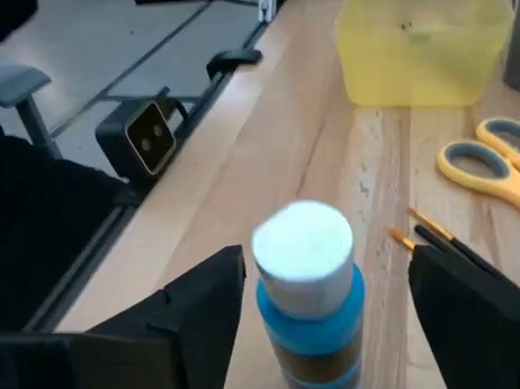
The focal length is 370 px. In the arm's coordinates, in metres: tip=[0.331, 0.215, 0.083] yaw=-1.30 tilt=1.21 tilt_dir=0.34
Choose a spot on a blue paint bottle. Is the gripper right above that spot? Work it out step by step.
Blue paint bottle: at (303, 296)
Spot straight below the gripper: (326, 259)
Offset right in the image ≈ -0.006 m
Offset up in the image ≈ -0.018 m
Image right, in the arm's axes = (cos(yaw), sin(yaw)) = (cos(-1.30), sin(-1.30)) = (0.267, -0.964)
Image up, in the arm's axes = (-sin(yaw), cos(yaw)) = (0.964, 0.267)
Move = offset right × image right + offset up × image up = -0.006 × (0.267, -0.964) + (-0.018) × (0.964, 0.267) = (-0.019, 0.001) m
New position = tip + move = (0.331, 0.215) + (-0.019, 0.001) = (0.312, 0.216) m
Length of the move = √((-0.019)² + 0.001²) = 0.019 m
Lined up (within 0.02 m)? 0.019 < 0.02, so yes
